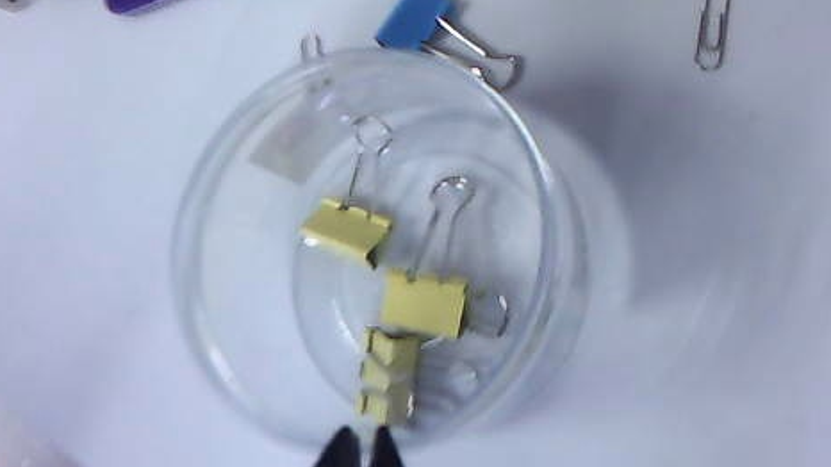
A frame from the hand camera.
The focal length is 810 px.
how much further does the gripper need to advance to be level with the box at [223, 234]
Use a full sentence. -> The remaining forward travel before the fingers are even with the box at [223, 234] is 15.4 centimeters.
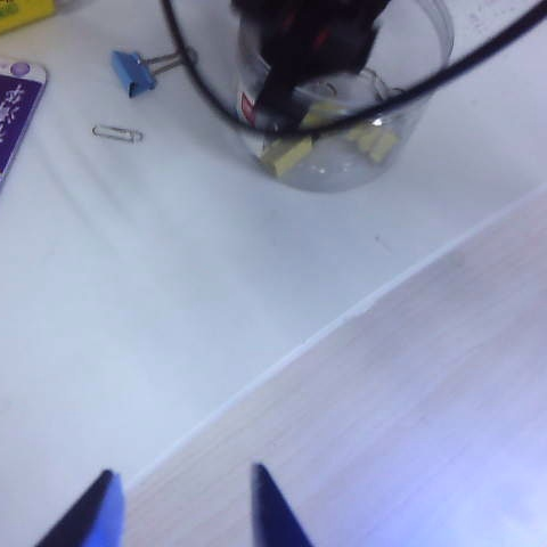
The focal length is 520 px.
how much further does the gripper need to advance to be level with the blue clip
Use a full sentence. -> The remaining forward travel before the fingers are even with the blue clip is 24.9 centimeters.
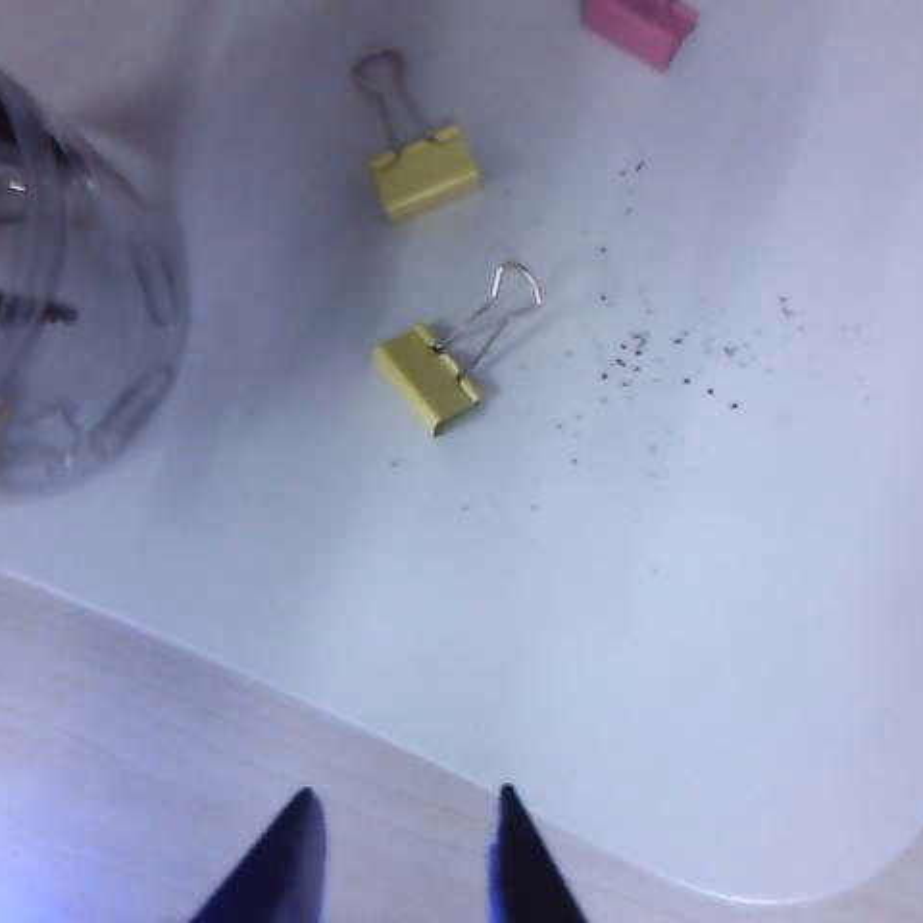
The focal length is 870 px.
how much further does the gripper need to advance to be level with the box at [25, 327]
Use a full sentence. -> The remaining forward travel before the fingers are even with the box at [25, 327] is 15.5 centimeters.
